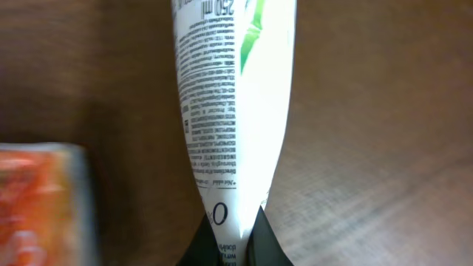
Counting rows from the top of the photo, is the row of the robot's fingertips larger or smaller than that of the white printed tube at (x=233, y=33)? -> larger
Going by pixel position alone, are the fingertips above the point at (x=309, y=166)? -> no
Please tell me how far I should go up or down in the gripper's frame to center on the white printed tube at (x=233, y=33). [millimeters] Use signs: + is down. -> -68
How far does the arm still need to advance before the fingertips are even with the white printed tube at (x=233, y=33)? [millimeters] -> 7
